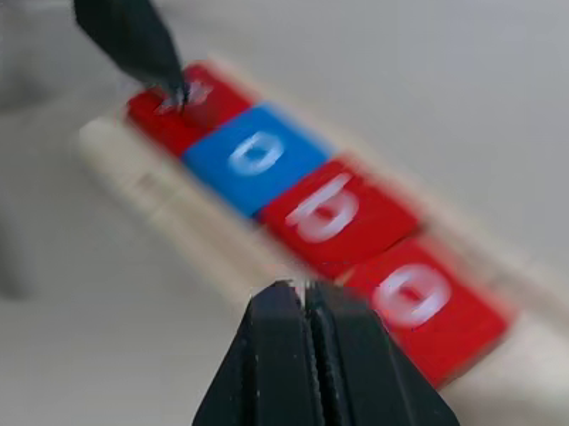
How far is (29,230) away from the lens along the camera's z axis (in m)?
0.154

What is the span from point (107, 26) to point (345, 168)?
7.7cm

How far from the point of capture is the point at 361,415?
2.45 inches

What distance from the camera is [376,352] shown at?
0.239 ft

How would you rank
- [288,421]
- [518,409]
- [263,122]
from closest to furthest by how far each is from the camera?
[288,421] < [518,409] < [263,122]

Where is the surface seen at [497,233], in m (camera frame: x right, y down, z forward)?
(0.055, 0.005, 0.149)

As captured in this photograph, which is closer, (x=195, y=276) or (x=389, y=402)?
(x=389, y=402)

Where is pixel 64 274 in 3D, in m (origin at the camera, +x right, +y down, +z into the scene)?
(-0.058, 0.016, 0.144)

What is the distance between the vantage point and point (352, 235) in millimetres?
140

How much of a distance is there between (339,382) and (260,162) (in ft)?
0.311

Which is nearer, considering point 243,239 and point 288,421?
point 288,421

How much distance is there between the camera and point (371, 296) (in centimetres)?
12.9

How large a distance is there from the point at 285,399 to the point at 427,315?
71mm

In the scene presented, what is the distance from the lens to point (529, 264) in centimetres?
14.2

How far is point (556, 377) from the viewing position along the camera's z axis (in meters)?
0.122

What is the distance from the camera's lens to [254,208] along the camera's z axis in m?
0.147

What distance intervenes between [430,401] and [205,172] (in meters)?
0.101

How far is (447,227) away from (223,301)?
0.062 m

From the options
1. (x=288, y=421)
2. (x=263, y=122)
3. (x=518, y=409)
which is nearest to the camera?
(x=288, y=421)

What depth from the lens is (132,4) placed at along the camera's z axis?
14.9cm

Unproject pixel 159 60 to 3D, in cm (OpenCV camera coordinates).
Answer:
(-3.3, -4.0, 14.8)

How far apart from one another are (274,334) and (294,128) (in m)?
0.098

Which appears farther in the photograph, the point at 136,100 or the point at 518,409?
the point at 136,100
